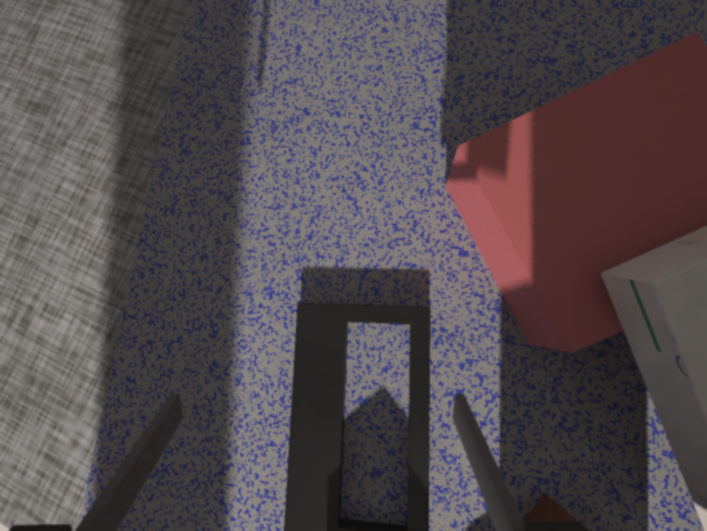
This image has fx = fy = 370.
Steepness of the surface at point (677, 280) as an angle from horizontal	15°
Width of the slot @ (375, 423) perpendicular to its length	0.037 metres
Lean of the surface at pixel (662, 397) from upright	0°
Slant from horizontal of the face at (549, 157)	0°
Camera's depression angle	79°
